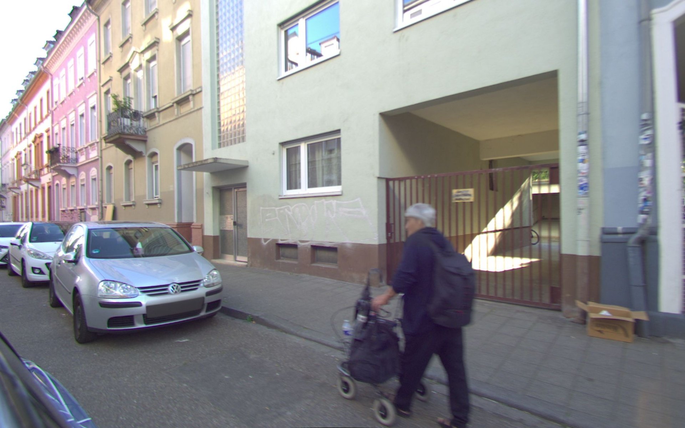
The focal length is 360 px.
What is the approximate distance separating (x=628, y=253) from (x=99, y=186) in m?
20.1

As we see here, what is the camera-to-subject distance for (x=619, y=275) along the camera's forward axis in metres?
4.15

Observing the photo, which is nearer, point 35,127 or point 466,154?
point 466,154

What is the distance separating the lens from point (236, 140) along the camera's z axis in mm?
10086

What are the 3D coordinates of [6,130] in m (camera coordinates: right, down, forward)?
(-37.77, -9.19, 40.69)

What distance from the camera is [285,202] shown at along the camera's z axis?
325 inches

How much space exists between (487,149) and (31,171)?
120ft

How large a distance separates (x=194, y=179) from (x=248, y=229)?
4092 mm

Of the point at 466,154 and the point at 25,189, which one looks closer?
the point at 466,154

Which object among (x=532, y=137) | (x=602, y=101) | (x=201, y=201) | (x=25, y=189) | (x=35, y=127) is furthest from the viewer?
(x=25, y=189)

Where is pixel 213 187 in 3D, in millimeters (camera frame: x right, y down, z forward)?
(-3656, -720, 10518)

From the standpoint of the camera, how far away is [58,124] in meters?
23.6

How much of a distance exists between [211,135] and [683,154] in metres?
10.1

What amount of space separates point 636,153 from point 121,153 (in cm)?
1747

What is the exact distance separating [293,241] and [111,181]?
13.6 meters

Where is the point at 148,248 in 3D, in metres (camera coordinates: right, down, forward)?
(-2.87, 0.52, 5.41)

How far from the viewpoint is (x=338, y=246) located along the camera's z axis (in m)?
7.15

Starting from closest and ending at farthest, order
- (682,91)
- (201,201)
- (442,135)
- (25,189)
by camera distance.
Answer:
1. (682,91)
2. (442,135)
3. (201,201)
4. (25,189)

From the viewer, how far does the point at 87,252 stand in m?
5.66

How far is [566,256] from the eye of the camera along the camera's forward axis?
4760 millimetres

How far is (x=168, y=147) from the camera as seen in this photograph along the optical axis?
12357 mm

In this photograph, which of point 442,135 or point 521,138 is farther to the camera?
point 521,138

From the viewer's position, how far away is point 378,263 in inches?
257
